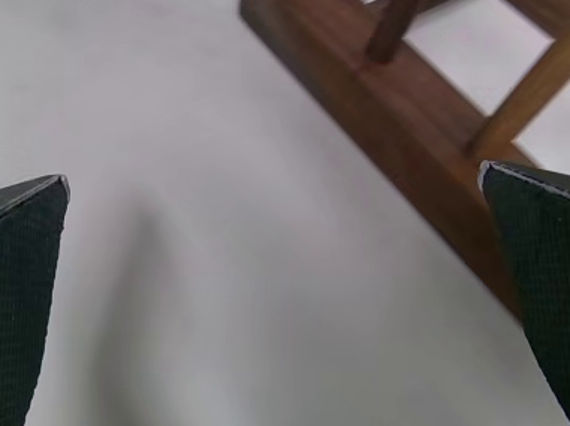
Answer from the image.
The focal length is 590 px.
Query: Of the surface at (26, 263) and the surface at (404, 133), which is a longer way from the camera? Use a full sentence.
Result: Looking at the surface at (26, 263) and the surface at (404, 133), the one further back is the surface at (404, 133).
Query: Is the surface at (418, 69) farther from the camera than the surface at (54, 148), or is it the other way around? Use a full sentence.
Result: Between the surface at (418, 69) and the surface at (54, 148), the greater distance from the camera belongs to the surface at (418, 69).
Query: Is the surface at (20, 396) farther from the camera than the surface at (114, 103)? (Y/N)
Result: N
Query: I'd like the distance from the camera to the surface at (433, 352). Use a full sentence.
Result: From where the picture was taken, the surface at (433, 352) is about 133 millimetres away.
